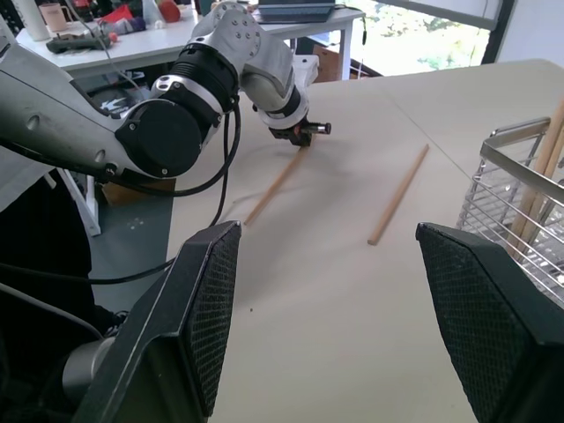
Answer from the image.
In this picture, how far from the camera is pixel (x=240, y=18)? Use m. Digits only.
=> 0.33
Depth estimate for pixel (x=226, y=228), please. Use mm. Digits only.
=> 91
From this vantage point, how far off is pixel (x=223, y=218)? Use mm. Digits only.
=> 419
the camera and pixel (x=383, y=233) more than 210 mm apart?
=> Yes.
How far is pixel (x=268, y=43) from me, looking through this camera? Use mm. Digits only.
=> 364
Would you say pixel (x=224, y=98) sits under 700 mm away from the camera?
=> Yes.
